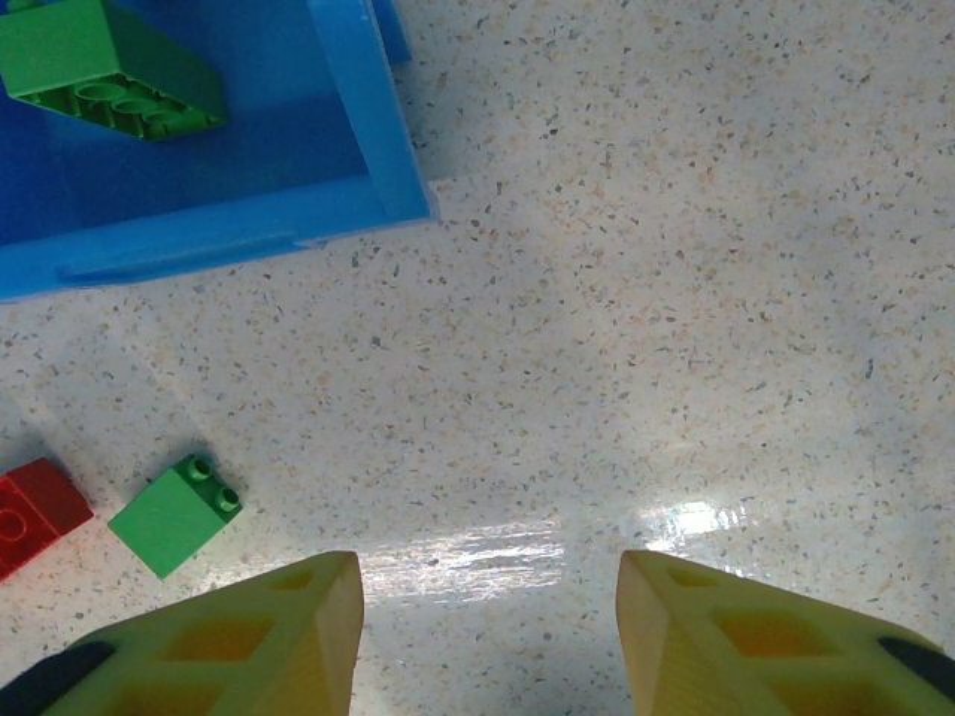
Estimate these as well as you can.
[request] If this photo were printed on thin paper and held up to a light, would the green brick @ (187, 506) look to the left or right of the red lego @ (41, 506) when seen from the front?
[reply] Right
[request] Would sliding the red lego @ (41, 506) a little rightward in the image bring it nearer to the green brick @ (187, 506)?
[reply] Yes
